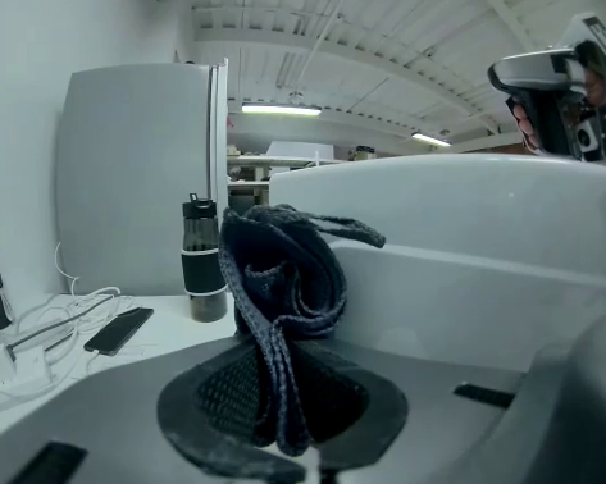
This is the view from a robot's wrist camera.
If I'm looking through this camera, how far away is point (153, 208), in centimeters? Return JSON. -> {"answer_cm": 45.7}
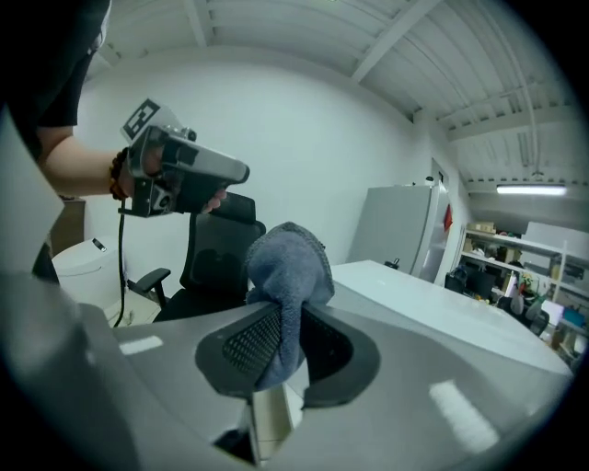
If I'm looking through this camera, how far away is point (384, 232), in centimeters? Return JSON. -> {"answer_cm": 82.9}
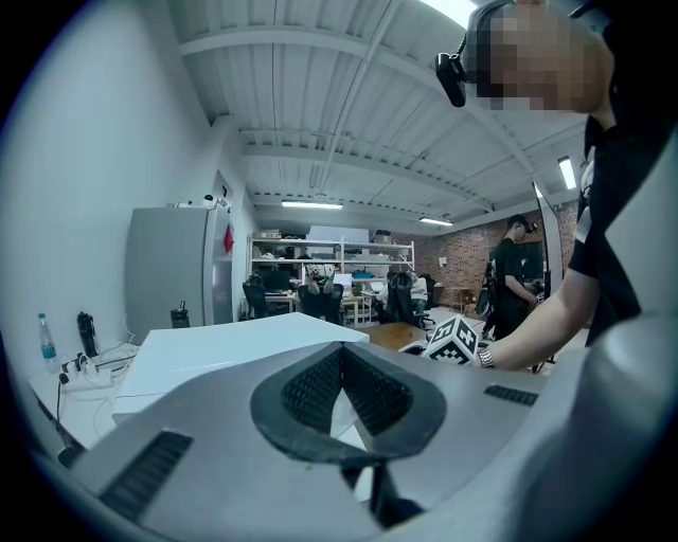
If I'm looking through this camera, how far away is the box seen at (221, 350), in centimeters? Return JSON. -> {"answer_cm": 23.8}
